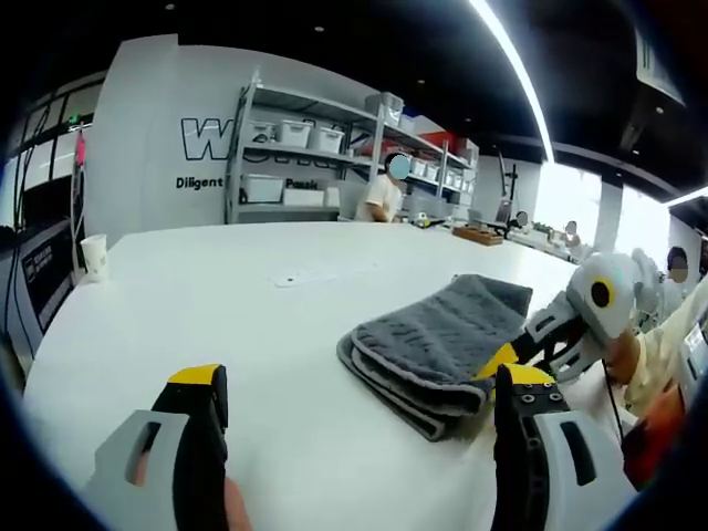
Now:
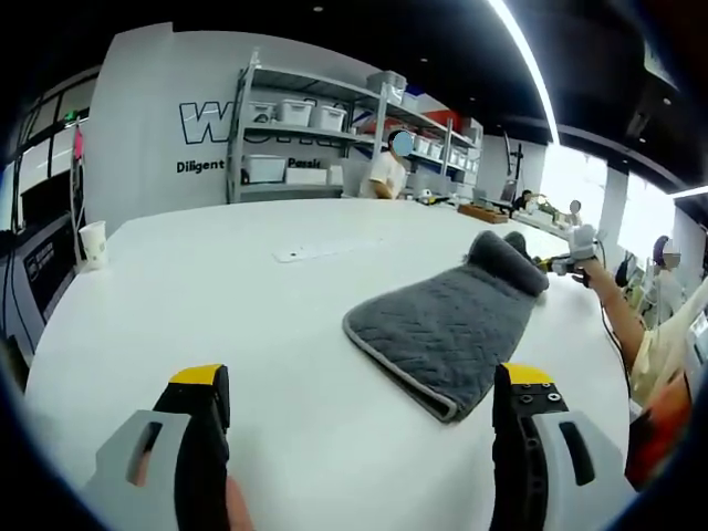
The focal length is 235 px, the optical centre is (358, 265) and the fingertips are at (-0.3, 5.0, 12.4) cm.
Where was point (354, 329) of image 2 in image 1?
[348, 351]
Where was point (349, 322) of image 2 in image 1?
[342, 347]
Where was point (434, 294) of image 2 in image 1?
[428, 313]
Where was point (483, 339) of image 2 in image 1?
[477, 354]
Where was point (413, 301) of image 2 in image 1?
[408, 320]
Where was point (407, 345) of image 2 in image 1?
[401, 364]
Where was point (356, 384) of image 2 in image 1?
[351, 403]
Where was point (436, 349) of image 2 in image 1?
[432, 363]
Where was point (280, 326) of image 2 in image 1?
[277, 348]
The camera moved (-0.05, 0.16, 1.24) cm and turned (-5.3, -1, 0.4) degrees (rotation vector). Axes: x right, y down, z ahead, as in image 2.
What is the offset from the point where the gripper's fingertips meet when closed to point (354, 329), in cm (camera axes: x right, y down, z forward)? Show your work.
Same point in image 1: (348, 351)
Lens distortion: small
Corrected for the turn = (348, 351) rotated by (5.3, 1, -0.4) degrees = (353, 327)
Parallax in y = 327 − 329 = -2 px, too small to triangulate
Depth ≈ 23.5 cm
Right of the camera ≈ -0.4 cm
Down from the camera ≈ 6.6 cm
From the fingertips = (right, down, depth) − fingertips = (-0.4, 6.6, 23.5) − (-0.3, 5.0, 12.4) = (-0.1, 1.6, 11.1) cm
Between the fingers? no
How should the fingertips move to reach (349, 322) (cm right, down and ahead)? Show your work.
Same point in image 1: (342, 347)
Lens distortion: small
Corrected for the turn = (342, 347) rotated by (5.3, 1, -0.4) degrees = (347, 323)
Parallax in x = 347 − 349 = -2 px, too small to triangulate
Depth ≈ 24.6 cm
Right of the camera = (x − centre x) × depth / focal length = (349 − 358) × 24.6 / 235 = -0.9 cm
Down from the camera = (y − centre y) × depth / focal length = (322 − 265) × 24.6 / 235 = 6.0 cm
From the fingertips = (right, down, depth) − fingertips = (-0.9, 6.0, 24.6) − (-0.3, 5.0, 12.4) = (-0.6, 1.0, 12.2) cm
Between the fingers? no
